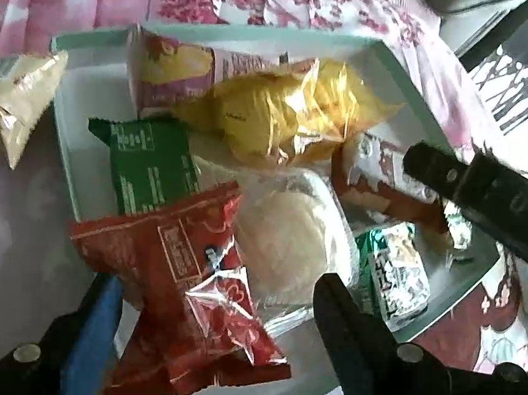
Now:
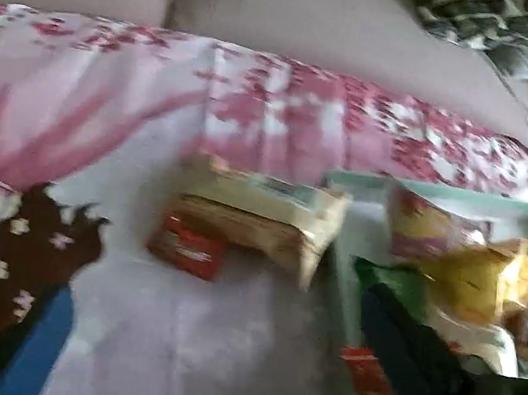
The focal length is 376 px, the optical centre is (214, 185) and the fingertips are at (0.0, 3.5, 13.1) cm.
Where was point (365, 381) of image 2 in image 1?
[98, 261]
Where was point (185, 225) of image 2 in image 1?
out of view
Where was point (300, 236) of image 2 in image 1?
out of view
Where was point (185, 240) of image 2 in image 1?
out of view
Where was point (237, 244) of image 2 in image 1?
out of view
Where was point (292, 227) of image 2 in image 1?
out of view
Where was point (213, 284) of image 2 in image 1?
out of view
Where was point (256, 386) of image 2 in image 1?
out of view
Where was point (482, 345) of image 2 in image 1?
[275, 194]
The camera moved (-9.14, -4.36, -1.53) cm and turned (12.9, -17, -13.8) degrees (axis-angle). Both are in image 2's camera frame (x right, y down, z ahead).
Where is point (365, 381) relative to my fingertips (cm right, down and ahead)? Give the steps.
Same point in image 1: (98, 261)
Lens distortion: too large to triangulate
Estimated depth ≈ 15.8 cm
Right of the camera ≈ 7.5 cm
Down from the camera ≈ 9.8 cm
Offset = (right, down, depth) - fingertips = (7.5, 9.8, 15.8) - (0.0, 3.5, 13.1) = (7.5, 6.3, 2.7) cm
Would closing now pinch that exact spot? no
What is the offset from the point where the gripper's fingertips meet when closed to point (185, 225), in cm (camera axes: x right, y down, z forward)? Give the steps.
Same point in image 1: out of view, so can't triangulate
Estimated depth ≈ 21.2 cm
Right of the camera = (x - centre x) * depth / focal length = (185 - 214) * 21.2 / 376 = -1.6 cm
Down from the camera = (y - centre y) * depth / focal length = (225 - 185) * 21.2 / 376 = 2.3 cm
Offset = (right, down, depth) - fingertips = (-1.6, 2.3, 21.2) - (0.0, 3.5, 13.1) = (-1.6, -1.2, 8.1) cm
Would closing now pinch that exact spot? no
